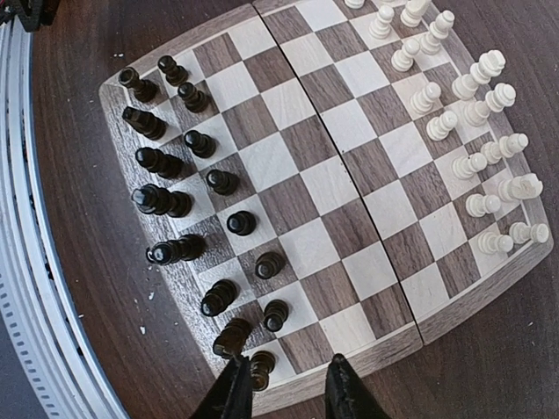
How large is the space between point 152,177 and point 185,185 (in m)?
0.027

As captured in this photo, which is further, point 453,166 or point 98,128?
point 98,128

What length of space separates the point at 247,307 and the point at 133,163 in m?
0.130

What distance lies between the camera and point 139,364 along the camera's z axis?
0.215 meters

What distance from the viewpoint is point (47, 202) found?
8.96 inches

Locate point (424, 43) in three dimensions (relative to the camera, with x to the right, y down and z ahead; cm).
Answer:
(10.7, -12.3, 17.9)

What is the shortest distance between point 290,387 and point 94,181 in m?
0.227

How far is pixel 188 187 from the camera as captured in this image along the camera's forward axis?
0.632ft

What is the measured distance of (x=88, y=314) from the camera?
0.220 meters

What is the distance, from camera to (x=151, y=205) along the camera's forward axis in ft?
0.469

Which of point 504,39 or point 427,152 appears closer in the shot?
point 427,152

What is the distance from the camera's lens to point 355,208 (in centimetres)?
18.5

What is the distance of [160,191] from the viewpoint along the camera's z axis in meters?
0.150

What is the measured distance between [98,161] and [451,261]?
288mm

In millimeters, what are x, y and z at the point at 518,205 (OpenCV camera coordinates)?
(181, -2, 177)

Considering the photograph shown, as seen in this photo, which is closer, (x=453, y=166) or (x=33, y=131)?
(x=453, y=166)

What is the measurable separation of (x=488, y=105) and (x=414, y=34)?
3.26 inches

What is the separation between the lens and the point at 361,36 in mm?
190

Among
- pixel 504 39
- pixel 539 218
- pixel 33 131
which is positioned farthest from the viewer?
pixel 33 131

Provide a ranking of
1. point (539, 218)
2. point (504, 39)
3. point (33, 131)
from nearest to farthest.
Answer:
point (539, 218), point (504, 39), point (33, 131)

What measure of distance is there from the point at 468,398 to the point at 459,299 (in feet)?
0.389

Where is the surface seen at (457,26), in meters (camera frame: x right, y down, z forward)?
(0.168, -0.173, 0.210)

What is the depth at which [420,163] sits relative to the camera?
183 mm
